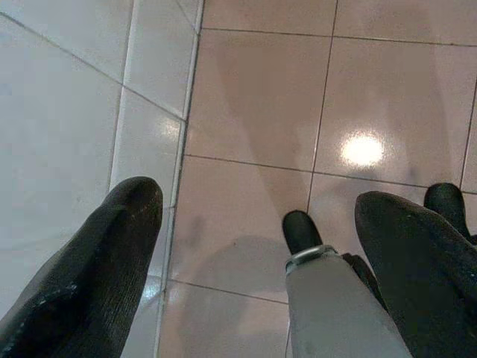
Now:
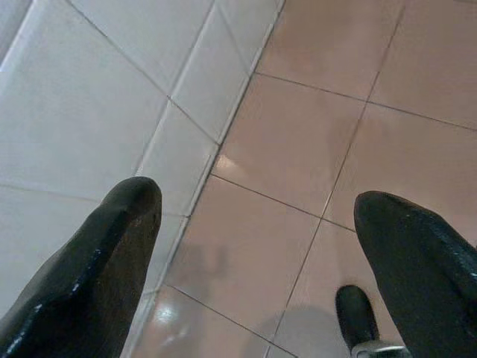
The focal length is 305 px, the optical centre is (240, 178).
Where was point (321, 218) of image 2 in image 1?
[312, 172]
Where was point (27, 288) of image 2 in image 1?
on the gripper
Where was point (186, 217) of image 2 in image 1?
[172, 208]
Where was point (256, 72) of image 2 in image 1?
[203, 28]
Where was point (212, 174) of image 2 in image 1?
[185, 154]
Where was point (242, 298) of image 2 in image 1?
[252, 272]
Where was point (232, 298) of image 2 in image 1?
[242, 275]
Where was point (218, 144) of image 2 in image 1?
[183, 120]
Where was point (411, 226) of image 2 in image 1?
on the gripper
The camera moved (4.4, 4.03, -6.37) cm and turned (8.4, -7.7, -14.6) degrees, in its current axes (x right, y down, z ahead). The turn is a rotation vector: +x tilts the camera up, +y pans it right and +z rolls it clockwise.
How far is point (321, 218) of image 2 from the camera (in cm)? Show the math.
Same point in image 1: (312, 172)
Lens distortion: small
Without the rotation = (312, 172) rotated by (-8.4, 7.7, 14.6) degrees = (351, 242)
Disparity in x = 351 - 321 = 30 px
Pixels from centre = 351 - 240 = 111 px
Depth = (focal length × move right - pixels from centre × move ahead) / disparity = (305 × 4.4 - 111 × (-6.37)) / 30 = (1342 - (-707.07)) / 30 = 2049.07 / 30 = 68.3 cm
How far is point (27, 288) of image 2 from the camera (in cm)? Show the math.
Same point in image 1: it moves with the camera, so can't triangulate
Estimated depth ≈ 6.0 cm
